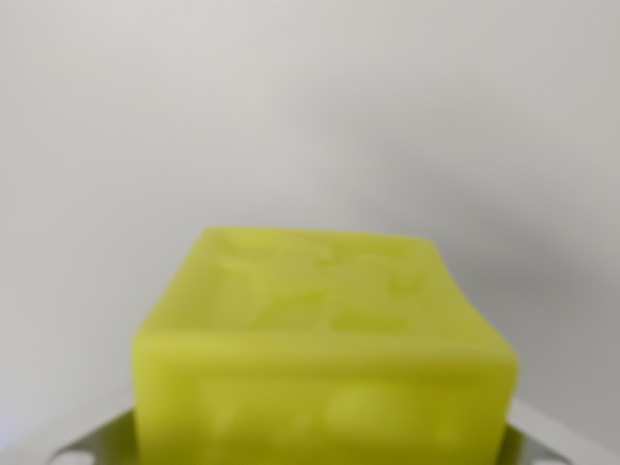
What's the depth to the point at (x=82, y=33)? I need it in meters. 0.276m
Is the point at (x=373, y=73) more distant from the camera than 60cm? no
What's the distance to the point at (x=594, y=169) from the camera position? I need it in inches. 11.8in
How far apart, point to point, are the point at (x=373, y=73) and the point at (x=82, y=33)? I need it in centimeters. 16.4cm
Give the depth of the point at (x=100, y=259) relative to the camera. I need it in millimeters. 313mm
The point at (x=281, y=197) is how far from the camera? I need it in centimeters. 30.3cm
